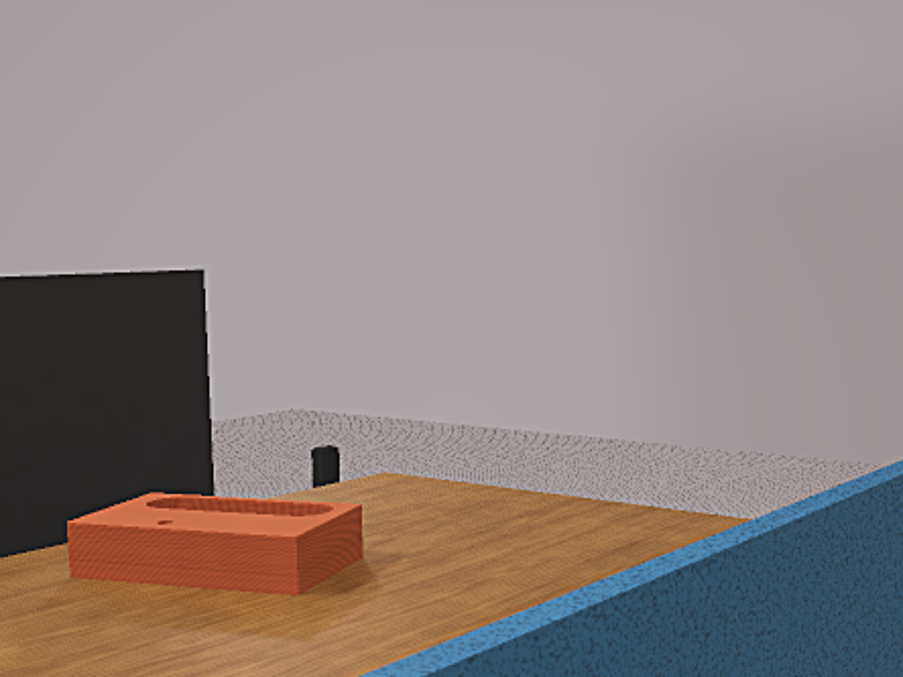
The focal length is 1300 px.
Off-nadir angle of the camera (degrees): 86
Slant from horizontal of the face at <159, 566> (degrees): 90
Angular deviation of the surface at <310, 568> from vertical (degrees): 0
